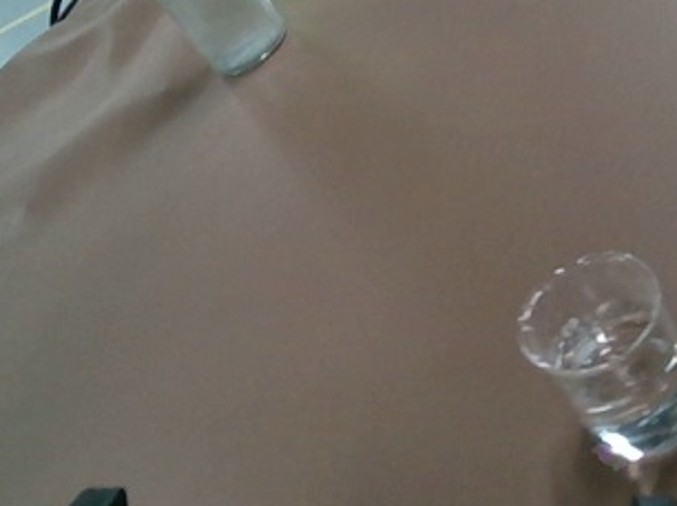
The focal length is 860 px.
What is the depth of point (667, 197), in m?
0.377
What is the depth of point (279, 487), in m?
0.367
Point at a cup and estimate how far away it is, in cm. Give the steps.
Position in the image: (622, 363)
Endpoints: (563, 387), (675, 331)
Size in the image = √((675 − 563)² + (387 − 331)²) = 125 px
True size ≈ 4.1 cm
Depth = focal length × true size ÷ size in the image = 860 × 4.1 ÷ 125 = 28.2 cm
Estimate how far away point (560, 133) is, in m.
0.443
